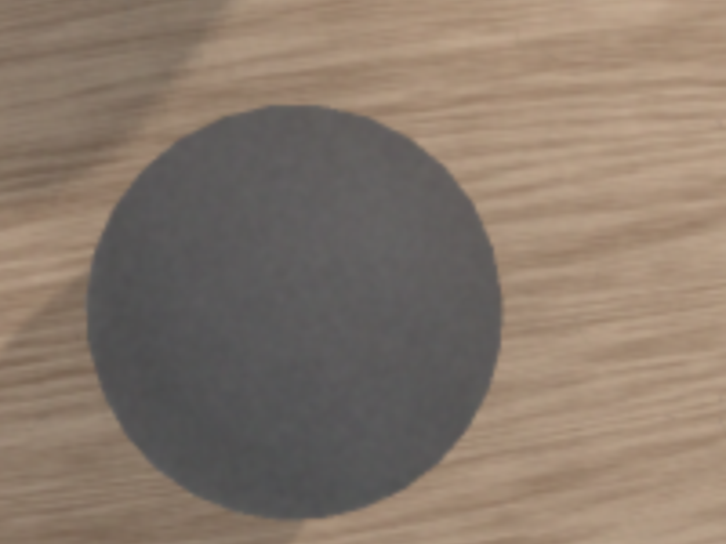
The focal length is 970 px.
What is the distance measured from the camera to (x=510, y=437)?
0.200m

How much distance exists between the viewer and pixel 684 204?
196mm

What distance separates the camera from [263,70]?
0.181 m

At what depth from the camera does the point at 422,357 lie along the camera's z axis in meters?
0.129

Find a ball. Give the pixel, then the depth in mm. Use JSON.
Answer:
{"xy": [295, 313], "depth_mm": 122}

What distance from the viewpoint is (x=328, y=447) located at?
0.419 feet
